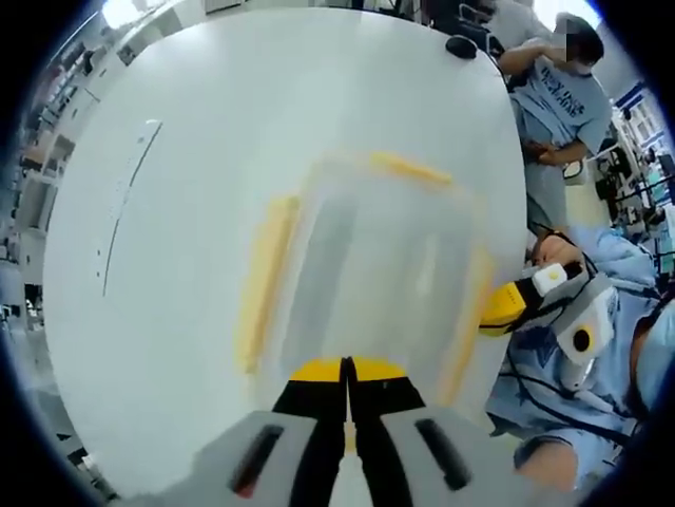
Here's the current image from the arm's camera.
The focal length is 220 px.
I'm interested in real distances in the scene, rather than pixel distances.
Question: Could you work out the distance between the spot at pixel (340, 176) and the spot at pixel (166, 323)? A rough figure will do. Write numbers in words.
Answer: Ten inches.

Question: Would you say the spot at pixel (371, 348) or the spot at pixel (338, 69) is farther from the camera?
Answer: The spot at pixel (338, 69).

Question: How far is the spot at pixel (496, 120) from me, looking through this camera? A rough figure will do. Write numbers in words.
Answer: Nine inches.

Question: Distance of the spot at pixel (166, 323) from camera < 3 inches? True or false?
Answer: False.

